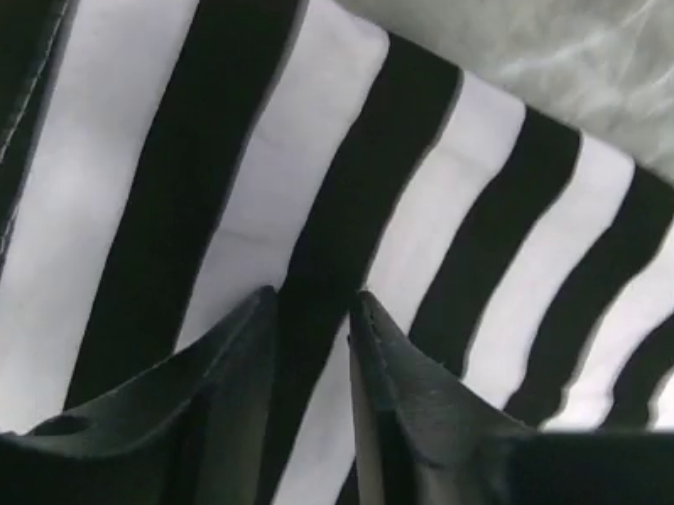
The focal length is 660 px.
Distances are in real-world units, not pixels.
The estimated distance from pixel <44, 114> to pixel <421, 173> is 7.8 cm.
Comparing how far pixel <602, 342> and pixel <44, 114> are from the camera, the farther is pixel <602, 342>.
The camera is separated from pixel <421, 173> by 14.8 cm.
